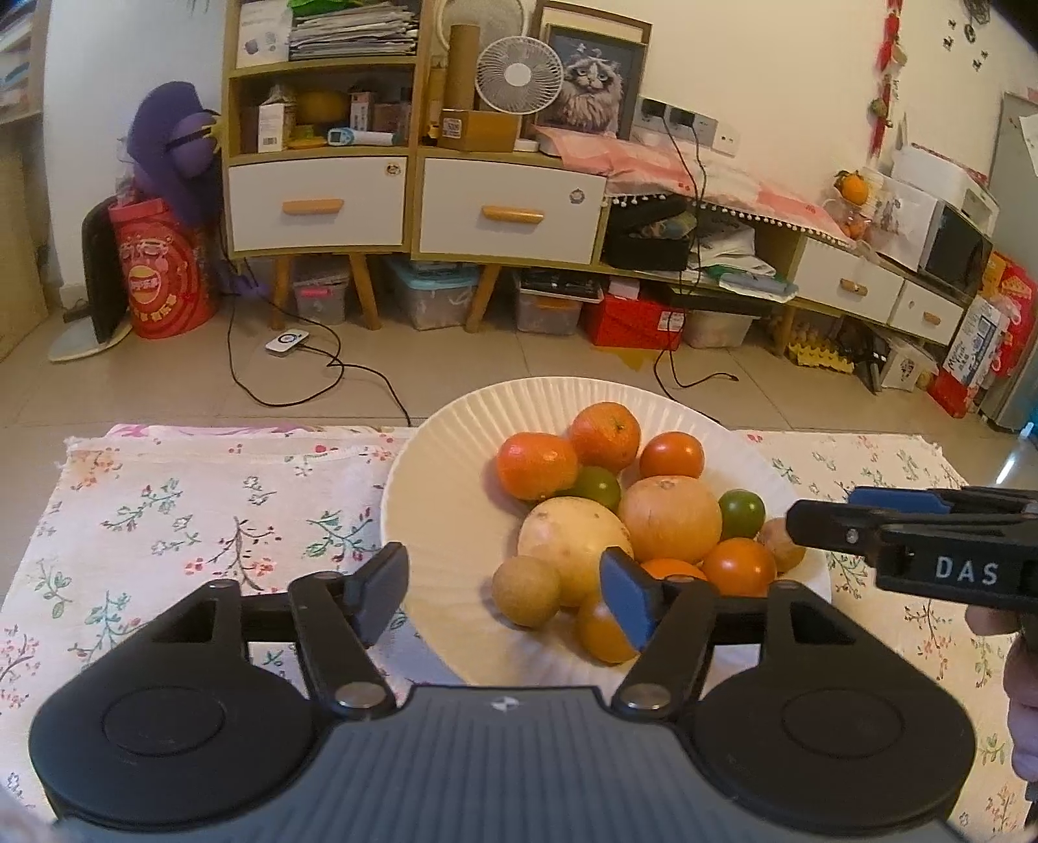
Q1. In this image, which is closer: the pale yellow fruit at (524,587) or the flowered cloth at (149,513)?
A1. The pale yellow fruit is closer to the camera.

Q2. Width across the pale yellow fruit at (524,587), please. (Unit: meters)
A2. Best guess: 0.026 m.

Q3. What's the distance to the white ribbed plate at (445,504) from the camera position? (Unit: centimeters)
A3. About 21.2 cm from the camera.

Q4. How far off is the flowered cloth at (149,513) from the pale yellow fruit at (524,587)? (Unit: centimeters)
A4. It comes to 20.3 cm.

